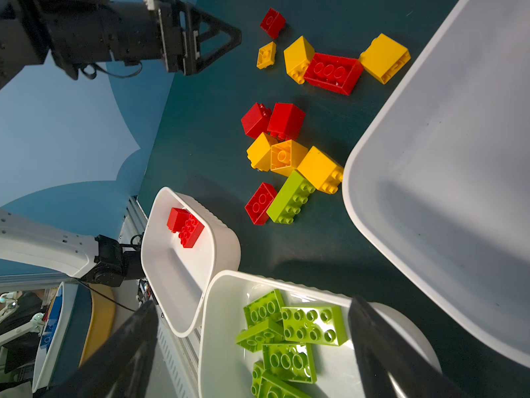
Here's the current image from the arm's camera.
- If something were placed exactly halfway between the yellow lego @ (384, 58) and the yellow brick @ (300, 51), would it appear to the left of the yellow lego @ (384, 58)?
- yes
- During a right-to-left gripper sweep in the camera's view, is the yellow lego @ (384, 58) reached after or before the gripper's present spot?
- before
